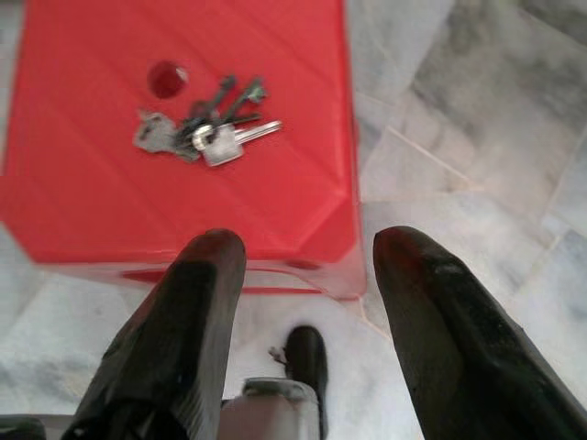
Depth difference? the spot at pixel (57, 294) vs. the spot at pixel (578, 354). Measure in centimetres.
13 centimetres

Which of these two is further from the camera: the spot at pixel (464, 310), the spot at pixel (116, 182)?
the spot at pixel (116, 182)

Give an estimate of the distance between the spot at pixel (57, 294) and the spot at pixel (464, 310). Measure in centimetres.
80 centimetres

